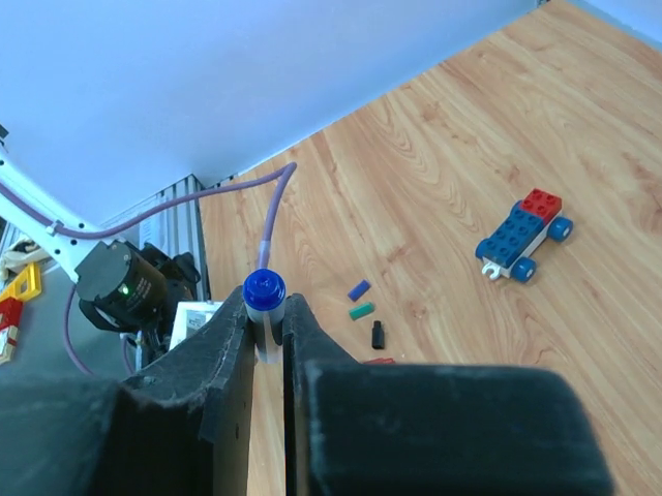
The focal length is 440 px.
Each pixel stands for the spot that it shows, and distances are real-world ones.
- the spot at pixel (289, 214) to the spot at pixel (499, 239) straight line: 33.2 centimeters
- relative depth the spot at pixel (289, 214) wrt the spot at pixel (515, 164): 11.1 centimeters
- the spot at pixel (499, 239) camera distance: 50.5 centimeters
